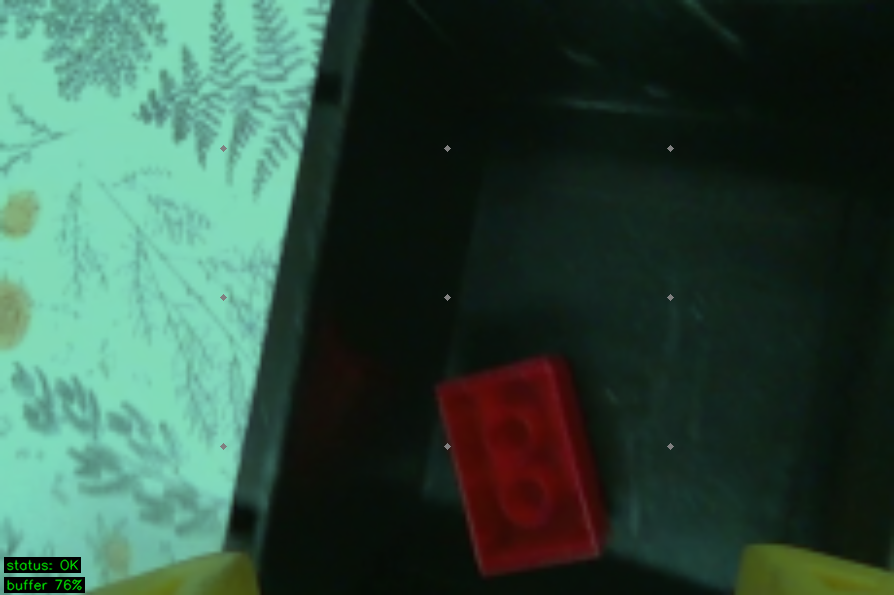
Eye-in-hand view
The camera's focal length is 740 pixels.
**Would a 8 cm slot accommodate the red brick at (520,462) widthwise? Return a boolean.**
true

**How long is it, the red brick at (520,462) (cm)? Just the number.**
5.1

